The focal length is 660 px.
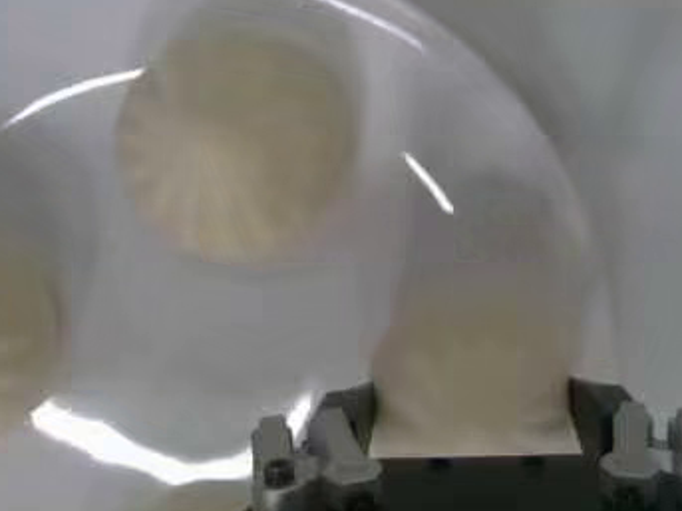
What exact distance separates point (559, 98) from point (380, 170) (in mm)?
85

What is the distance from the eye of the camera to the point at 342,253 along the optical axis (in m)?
0.261

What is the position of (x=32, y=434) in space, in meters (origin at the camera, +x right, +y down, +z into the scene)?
(-0.111, 0.066, 0.262)

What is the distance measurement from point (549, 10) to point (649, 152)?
75 millimetres

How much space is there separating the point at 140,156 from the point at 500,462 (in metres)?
0.170

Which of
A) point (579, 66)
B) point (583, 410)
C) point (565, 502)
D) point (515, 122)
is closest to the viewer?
point (565, 502)

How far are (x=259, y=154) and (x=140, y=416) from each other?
0.355ft

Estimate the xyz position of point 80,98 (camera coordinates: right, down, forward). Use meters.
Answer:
(-0.093, -0.057, 0.258)

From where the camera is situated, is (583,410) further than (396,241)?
No

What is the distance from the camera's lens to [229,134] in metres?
0.248

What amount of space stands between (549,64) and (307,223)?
12.3 centimetres

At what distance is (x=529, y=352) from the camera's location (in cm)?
21.5

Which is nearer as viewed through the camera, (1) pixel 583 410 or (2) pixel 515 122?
(1) pixel 583 410

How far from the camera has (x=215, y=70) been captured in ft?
0.815

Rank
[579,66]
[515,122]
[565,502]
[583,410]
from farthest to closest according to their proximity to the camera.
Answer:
[579,66]
[515,122]
[583,410]
[565,502]

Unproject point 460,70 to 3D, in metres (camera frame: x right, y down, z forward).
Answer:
(0.045, -0.070, 0.243)

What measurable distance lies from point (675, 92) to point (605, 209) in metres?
0.062

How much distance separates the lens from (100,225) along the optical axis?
26.2 cm

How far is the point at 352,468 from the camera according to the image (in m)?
0.155

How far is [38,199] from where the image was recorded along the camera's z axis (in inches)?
10.29

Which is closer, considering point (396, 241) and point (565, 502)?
point (565, 502)

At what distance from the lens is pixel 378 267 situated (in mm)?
261

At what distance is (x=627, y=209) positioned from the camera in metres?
0.267
